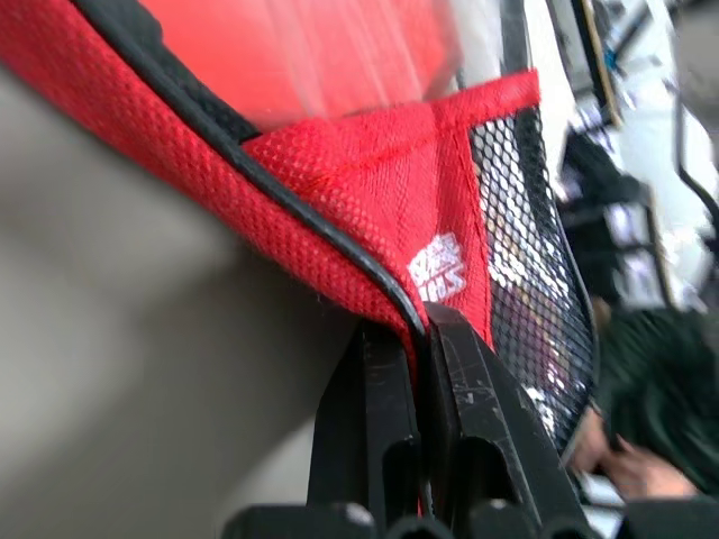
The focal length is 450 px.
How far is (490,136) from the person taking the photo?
14.9 centimetres

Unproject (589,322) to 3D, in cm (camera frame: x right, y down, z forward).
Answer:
(9.5, 2.1, 18.2)

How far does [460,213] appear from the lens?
0.431ft

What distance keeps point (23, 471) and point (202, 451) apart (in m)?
0.027

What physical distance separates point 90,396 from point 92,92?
46mm

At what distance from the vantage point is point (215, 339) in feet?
0.282

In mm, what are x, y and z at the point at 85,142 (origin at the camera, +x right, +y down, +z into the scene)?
(-45, -21, 72)

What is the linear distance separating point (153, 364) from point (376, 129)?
0.232ft

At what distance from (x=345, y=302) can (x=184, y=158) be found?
0.108 ft

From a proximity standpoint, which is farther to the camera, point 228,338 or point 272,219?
point 228,338

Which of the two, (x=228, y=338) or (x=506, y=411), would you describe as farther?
(x=228, y=338)

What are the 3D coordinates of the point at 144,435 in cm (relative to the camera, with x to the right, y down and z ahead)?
(-3.7, 2.8, 7.5)

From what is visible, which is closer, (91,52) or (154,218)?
(91,52)

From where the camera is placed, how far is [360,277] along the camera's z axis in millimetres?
71

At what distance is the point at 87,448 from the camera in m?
0.069

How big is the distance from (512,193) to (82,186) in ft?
0.431

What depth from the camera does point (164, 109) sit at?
0.199ft

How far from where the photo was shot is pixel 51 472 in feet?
0.213

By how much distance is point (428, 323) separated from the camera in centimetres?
7.8

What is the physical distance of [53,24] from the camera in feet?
0.189

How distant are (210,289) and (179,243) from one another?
0.011 metres
